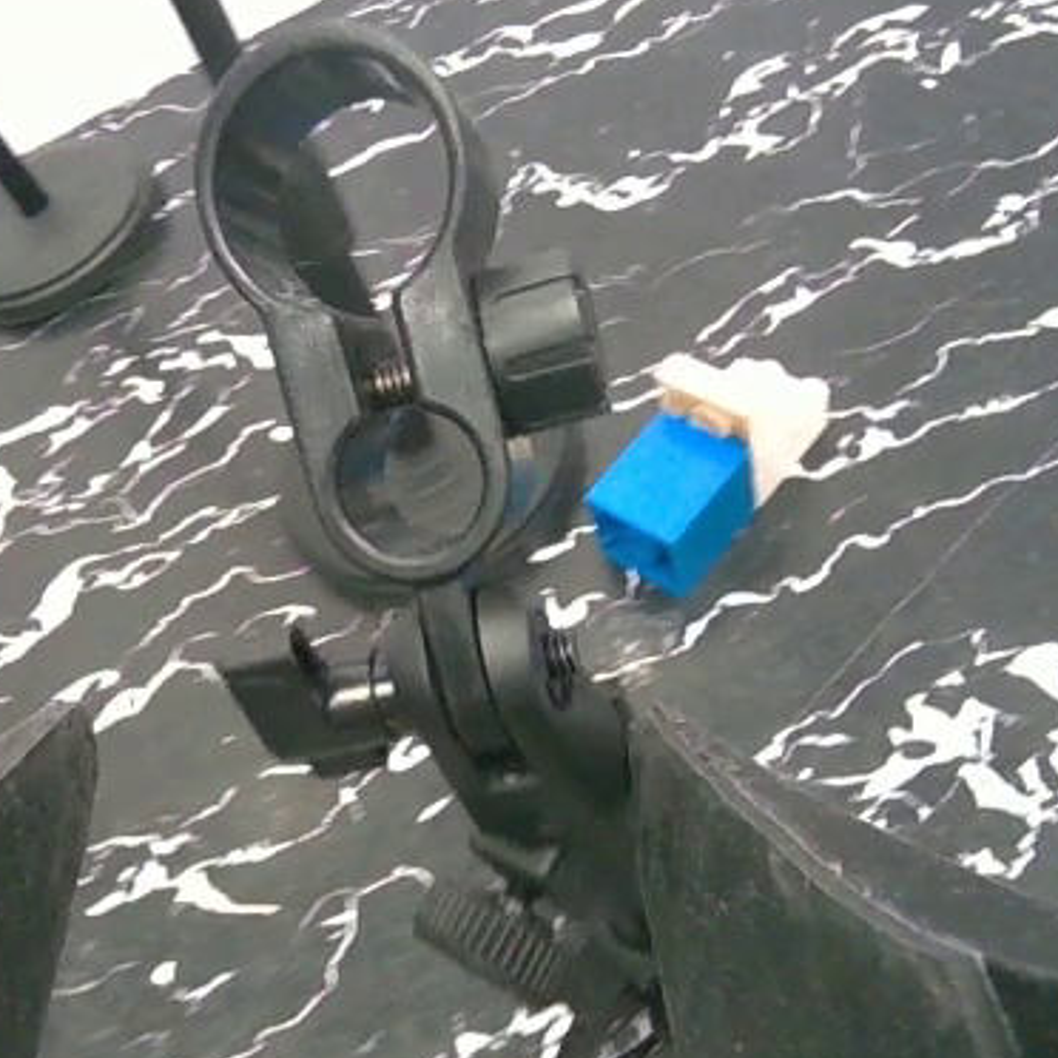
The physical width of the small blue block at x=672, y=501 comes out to 5cm.
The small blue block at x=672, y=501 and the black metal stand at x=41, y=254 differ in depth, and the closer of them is the small blue block.
